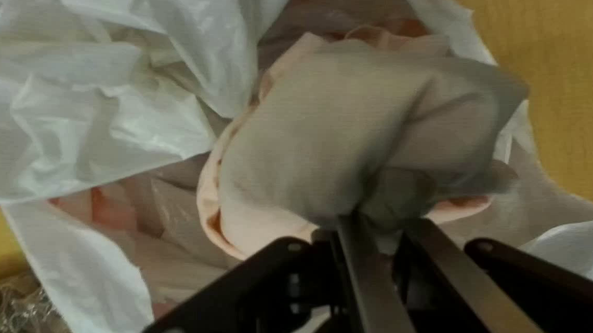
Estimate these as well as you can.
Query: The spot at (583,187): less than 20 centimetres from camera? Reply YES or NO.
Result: NO.
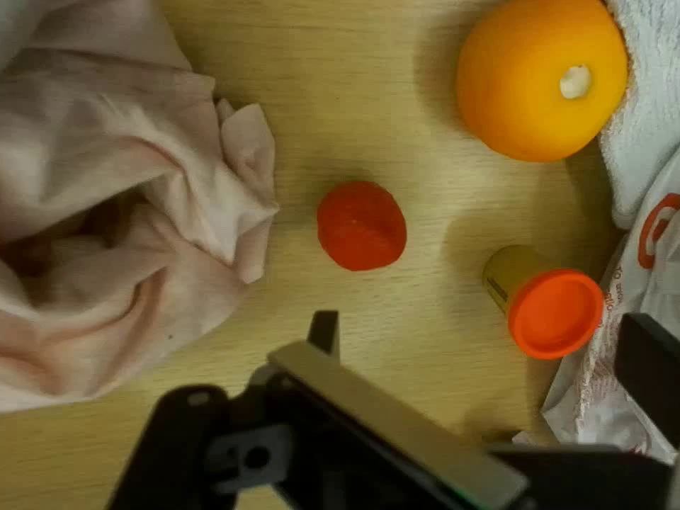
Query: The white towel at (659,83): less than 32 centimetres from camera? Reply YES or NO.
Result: YES.
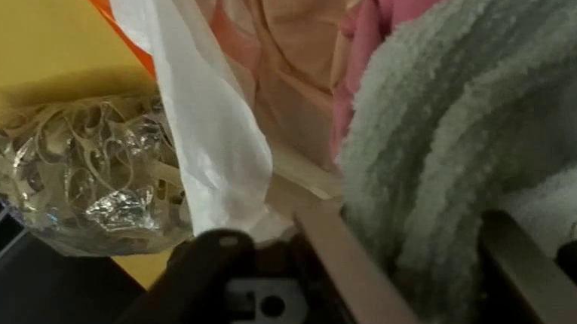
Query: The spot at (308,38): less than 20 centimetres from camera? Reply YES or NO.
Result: NO.
